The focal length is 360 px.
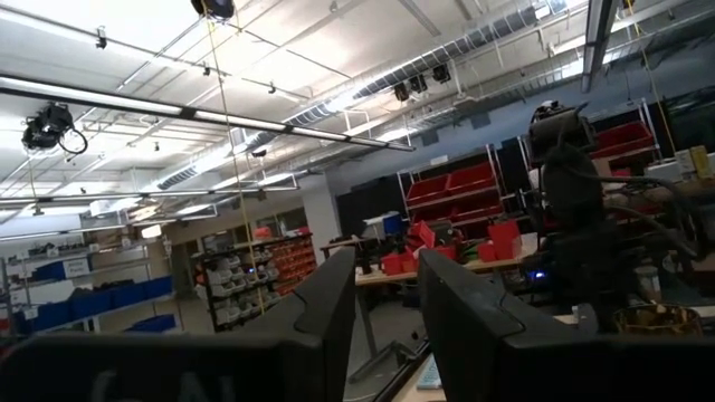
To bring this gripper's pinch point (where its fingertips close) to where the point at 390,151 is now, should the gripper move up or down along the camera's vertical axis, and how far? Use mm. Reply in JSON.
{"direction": "up", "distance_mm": 837}

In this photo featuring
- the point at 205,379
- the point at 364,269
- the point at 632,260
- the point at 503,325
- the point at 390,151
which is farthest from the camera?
the point at 390,151

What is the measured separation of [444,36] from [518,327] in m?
4.138

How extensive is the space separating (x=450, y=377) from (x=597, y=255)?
42.9cm

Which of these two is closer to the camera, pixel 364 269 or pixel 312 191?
pixel 364 269

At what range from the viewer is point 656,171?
2068mm

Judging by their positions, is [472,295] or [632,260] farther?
[632,260]

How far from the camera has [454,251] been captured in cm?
285.0

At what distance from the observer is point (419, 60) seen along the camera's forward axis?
3.880 metres

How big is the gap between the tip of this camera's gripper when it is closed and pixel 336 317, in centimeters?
4.3

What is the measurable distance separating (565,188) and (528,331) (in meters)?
0.409

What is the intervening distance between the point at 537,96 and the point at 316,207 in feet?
11.801

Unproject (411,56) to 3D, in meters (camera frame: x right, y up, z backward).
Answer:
(0.554, 1.586, -3.858)

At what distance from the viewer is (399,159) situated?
5.532m

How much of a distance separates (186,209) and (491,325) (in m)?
6.029

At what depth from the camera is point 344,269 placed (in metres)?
0.087

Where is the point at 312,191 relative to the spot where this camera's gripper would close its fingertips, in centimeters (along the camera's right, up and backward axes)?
(-75.3, 22.2, -554.3)

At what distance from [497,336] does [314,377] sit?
32mm

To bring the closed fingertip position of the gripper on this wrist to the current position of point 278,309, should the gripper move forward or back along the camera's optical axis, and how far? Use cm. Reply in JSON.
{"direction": "back", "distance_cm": 4.4}

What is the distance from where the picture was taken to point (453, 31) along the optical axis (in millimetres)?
3674

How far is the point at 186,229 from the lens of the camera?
17.668ft

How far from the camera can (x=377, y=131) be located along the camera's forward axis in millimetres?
5323

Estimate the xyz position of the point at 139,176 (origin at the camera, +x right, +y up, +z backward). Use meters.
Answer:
(-3.231, 0.403, -5.251)

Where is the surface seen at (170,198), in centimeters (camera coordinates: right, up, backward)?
(-287.0, 9.6, -544.6)

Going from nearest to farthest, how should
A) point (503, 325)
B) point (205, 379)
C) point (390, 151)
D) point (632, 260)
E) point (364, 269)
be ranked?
point (205, 379), point (503, 325), point (632, 260), point (364, 269), point (390, 151)

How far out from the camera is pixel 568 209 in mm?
414

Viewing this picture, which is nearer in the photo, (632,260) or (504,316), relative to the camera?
(504,316)
